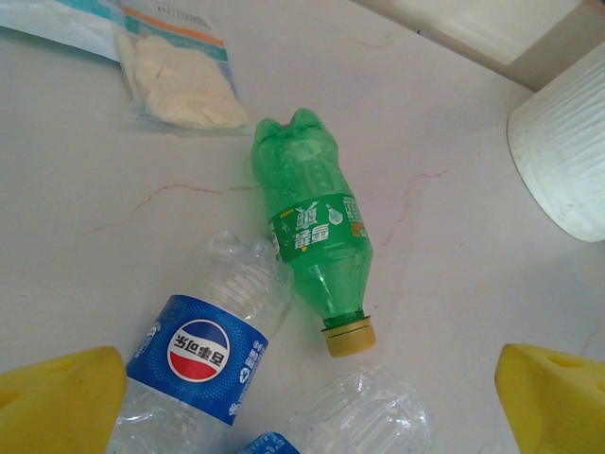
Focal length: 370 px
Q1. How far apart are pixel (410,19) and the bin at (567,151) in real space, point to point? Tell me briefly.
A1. The segment joining pixel (410,19) and the bin at (567,151) has a length of 271 mm.

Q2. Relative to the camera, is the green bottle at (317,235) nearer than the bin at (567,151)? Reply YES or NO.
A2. YES

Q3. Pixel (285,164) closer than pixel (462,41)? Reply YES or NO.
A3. YES

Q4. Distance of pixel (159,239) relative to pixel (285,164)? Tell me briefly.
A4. A string stretched from pixel (285,164) to pixel (159,239) would measure 91 mm.

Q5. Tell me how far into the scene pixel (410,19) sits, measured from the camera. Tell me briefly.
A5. Looking through the camera, pixel (410,19) is about 515 mm away.

